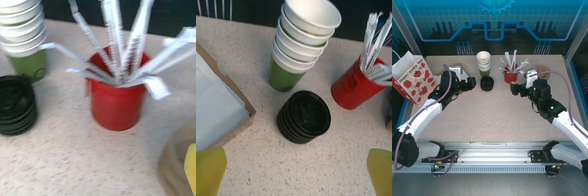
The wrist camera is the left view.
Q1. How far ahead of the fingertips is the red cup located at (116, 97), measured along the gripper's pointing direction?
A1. 21 cm.

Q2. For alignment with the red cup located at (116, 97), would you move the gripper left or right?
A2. Right.

